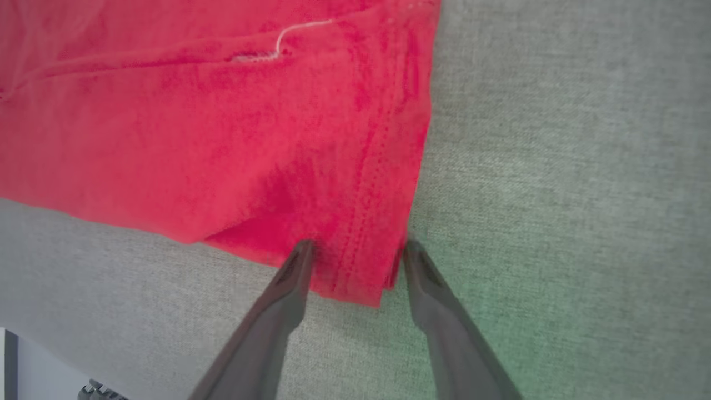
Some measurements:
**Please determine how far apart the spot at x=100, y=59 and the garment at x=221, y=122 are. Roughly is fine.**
8 cm

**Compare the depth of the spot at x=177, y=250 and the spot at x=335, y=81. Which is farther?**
the spot at x=177, y=250

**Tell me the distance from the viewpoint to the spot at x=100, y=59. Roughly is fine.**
13 cm

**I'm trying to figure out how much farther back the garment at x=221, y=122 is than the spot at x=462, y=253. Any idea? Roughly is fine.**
2 cm

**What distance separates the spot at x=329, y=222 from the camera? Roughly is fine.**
10 cm

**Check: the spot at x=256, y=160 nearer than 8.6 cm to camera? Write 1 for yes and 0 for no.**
0

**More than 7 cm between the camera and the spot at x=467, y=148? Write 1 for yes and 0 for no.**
1

